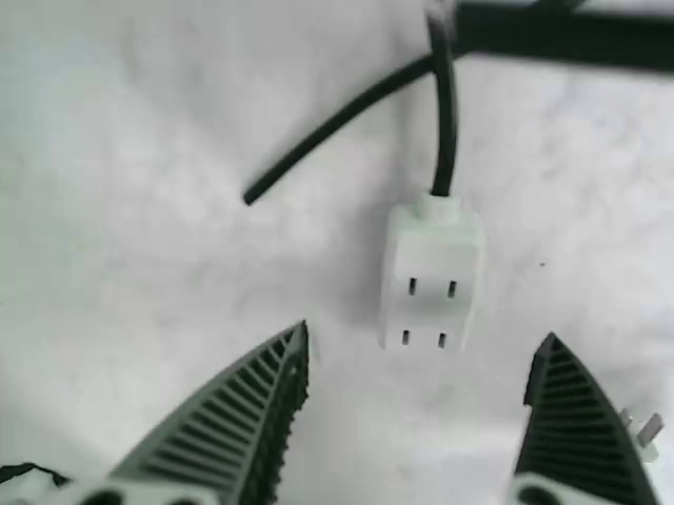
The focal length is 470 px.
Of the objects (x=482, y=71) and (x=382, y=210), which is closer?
(x=482, y=71)

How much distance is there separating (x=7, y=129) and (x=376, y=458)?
0.19m

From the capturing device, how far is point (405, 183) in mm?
155

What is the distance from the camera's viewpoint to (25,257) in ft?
0.59

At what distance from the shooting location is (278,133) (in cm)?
15.0

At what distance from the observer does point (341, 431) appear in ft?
0.69

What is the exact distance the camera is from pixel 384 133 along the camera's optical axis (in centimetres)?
14.8

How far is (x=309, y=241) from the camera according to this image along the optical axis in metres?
0.17

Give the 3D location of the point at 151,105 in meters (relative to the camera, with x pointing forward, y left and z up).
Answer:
(0.149, 0.058, 0.046)

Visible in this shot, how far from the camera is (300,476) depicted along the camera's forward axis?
0.742ft

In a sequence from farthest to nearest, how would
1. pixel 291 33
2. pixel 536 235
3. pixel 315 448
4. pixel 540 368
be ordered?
pixel 315 448 > pixel 536 235 > pixel 291 33 > pixel 540 368

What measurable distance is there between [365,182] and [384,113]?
0.02 m

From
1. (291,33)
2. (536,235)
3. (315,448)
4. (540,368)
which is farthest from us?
(315,448)

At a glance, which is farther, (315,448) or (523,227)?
(315,448)

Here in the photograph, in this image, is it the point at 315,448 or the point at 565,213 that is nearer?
the point at 565,213

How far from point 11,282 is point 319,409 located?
5.23 inches

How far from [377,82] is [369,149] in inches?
0.80

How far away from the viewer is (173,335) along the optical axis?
0.628ft

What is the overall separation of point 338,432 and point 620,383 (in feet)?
0.38

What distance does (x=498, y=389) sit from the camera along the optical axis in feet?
0.63

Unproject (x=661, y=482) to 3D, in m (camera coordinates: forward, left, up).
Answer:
(0.208, -0.143, -0.101)

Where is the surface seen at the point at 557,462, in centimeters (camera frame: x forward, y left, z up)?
(8.4, -3.9, -3.7)
